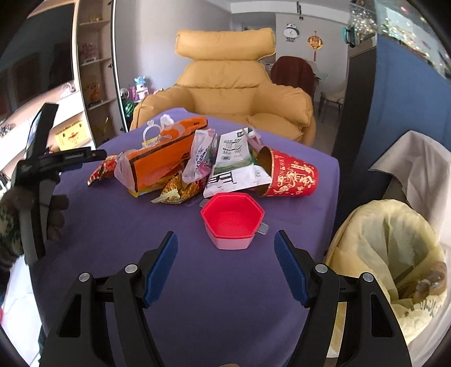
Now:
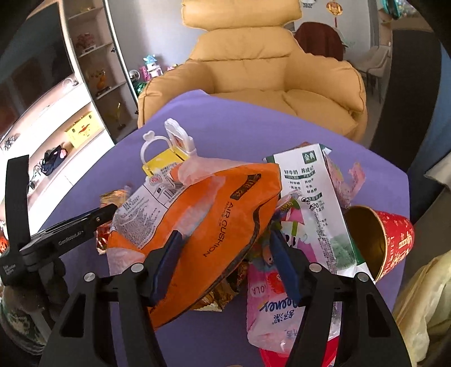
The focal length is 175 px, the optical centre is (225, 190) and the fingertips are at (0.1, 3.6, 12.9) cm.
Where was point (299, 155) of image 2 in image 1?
[235, 133]
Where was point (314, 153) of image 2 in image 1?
[244, 132]
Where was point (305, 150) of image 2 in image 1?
[239, 131]
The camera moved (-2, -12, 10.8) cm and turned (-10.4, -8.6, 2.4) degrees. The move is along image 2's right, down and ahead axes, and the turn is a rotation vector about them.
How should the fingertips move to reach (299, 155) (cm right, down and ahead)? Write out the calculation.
Same point in image 1: (235, 133)
Lens distortion: small
Corrected for the turn = (235, 133) rotated by (10.4, 8.6, -2.4) degrees = (260, 93)
Parallax in y = 93 - 155 = -62 px
Pixels from centre = 93 - 190 = -97 px
Depth = (focal length * move down - pixels from centre * move ahead) / parallax = (175 * (-12) - (-97) * 10.8) / (-62) = (-2100 - (-1047.6)) / (-62) = -1052.4 / (-62) = 17.0 cm
Right of the camera ≈ 7.8 cm
Down from the camera ≈ -3.6 cm
From the fingertips = (right, down, depth) - fingertips = (7.8, -3.6, 17.0) - (0.1, 3.6, 12.9) = (7.7, -7.2, 4.1) cm
If I closed now, would that point be between the fingertips? no
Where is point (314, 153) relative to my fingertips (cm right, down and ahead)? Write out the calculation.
Same point in image 1: (244, 132)
Lens distortion: significant, but it mostly cancels in the depth
Corrected for the turn = (244, 132) rotated by (10.4, 8.6, -2.4) degrees = (271, 90)
Parallax in y = 90 - 153 = -63 px
Pixels from centre = 90 - 190 = -100 px
Depth = (focal length * move down - pixels from centre * move ahead) / parallax = (175 * (-12) - (-100) * 10.8) / (-63) = (-2100 - (-1080)) / (-63) = -1020 / (-63) = 16.2 cm
Right of the camera ≈ 9.2 cm
Down from the camera ≈ -3.8 cm
From the fingertips = (right, down, depth) - fingertips = (9.2, -3.8, 16.2) - (0.1, 3.6, 12.9) = (9.1, -7.4, 3.3) cm
If I closed now, would that point be between the fingertips? no
